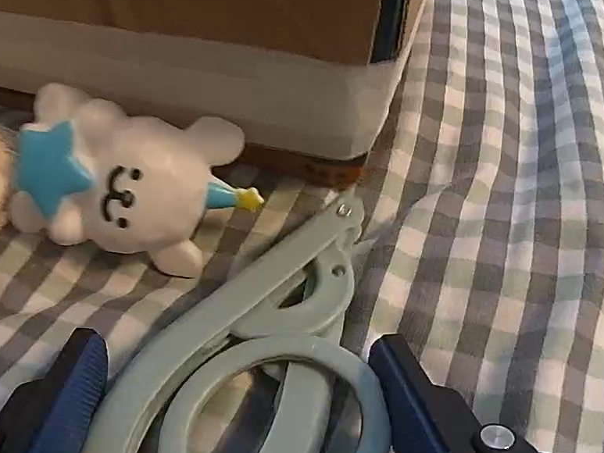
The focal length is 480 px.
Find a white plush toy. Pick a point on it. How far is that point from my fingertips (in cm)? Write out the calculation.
Where the fingertips would meet: pixel (243, 346), depth ≈ 12.9 cm
White plush toy: pixel (123, 183), depth ≈ 13.7 cm
Forward = object depth − fingertip depth = 13.7 − 12.9 = 0.8 cm
Right of the fingertips ≈ -3.5 cm
Down from the fingertips ≈ -4.5 cm
Total distance = √(forward² + right² + down²) = √(0.8² + (-3.5)² + (-4.5)²) = 5.8 cm
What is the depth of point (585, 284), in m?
0.12
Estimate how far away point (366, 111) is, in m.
0.14
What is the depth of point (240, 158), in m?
0.17
